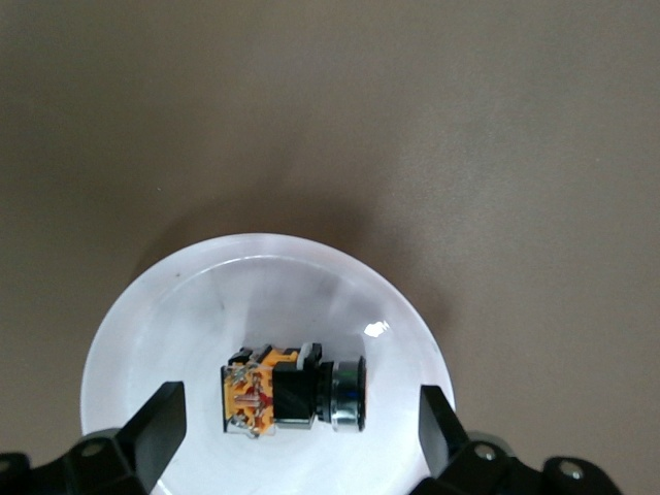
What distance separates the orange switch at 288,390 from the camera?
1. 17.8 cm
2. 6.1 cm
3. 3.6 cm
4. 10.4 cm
1
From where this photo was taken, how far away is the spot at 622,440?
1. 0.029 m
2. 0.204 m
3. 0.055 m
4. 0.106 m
2
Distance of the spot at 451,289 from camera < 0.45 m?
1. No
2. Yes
2
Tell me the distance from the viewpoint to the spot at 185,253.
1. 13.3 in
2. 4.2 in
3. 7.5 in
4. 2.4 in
3
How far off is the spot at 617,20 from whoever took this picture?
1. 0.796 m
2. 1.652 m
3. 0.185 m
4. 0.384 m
3
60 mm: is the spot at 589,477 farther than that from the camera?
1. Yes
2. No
1
